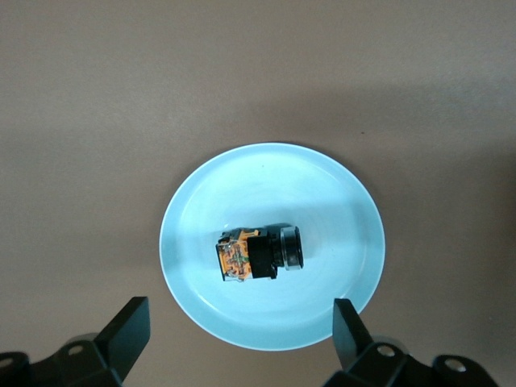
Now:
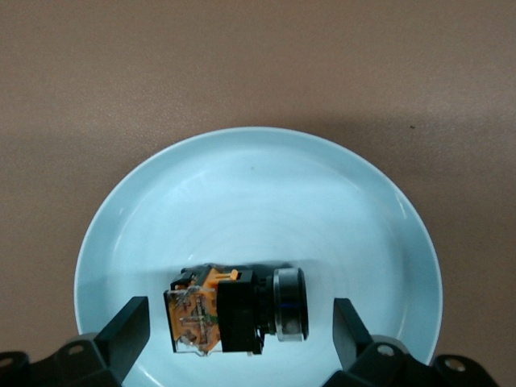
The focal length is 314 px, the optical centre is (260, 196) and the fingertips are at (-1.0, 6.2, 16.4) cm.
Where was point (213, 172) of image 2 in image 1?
[238, 170]
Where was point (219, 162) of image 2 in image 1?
[242, 164]
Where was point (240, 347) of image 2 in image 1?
[263, 274]
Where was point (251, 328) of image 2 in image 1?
[269, 263]
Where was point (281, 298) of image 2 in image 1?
[285, 244]
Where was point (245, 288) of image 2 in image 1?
[264, 240]
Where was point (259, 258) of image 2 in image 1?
[270, 222]
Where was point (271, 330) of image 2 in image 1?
[281, 264]
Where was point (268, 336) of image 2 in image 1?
[279, 268]
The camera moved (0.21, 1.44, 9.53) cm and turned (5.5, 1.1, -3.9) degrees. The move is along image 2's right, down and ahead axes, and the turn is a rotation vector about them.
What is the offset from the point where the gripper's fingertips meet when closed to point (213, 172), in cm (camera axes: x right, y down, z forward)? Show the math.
Match in image 1: (238, 170)
Lens distortion: small
Without the rotation = (238, 170) rotated by (-5.5, -1.1, 3.9) degrees = (233, 199)
Parallax in y = 199 - 172 = 27 px
Pixels from centre = 199 - 196 = 3 px
Depth = (focal length * move down - pixels from centre * move ahead) / parallax = (314 * 1.44 - 3 * 9.53) / 27 = (452.16 - 28.59) / 27 = 423.57 / 27 = 15.7 cm
Right of the camera = (x - centre x) * depth / focal length = (213 - 260) * 15.7 / 314 = -2.4 cm
Down from the camera = (y - centre y) * depth / focal length = (172 - 196) * 15.7 / 314 = -1.2 cm
From the fingertips = (right, down, depth) - fingertips = (-2.4, -1.2, 15.7) - (-1.0, 6.2, 16.4) = (-1.4, -7.4, -0.7) cm
Between the fingers? no
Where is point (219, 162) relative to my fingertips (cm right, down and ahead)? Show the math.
Match in image 1: (242, 164)
Lens distortion: small
Without the rotation = (242, 164) rotated by (-5.5, -1.1, 3.9) degrees = (237, 193)
Parallax in y = 193 - 162 = 31 px
Pixels from centre = 193 - 196 = -3 px
Depth = (focal length * move down - pixels from centre * move ahead) / parallax = (314 * 1.44 - (-3) * 9.53) / 31 = (452.16 - (-28.59)) / 31 = 480.75 / 31 = 15.5 cm
Right of the camera = (x - centre x) * depth / focal length = (219 - 260) * 15.5 / 314 = -2.0 cm
Down from the camera = (y - centre y) * depth / focal length = (162 - 196) * 15.5 / 314 = -1.7 cm
From the fingertips = (right, down, depth) - fingertips = (-2.0, -1.7, 15.5) - (-1.0, 6.2, 16.4) = (-1.0, -7.9, -0.9) cm
Between the fingers? no
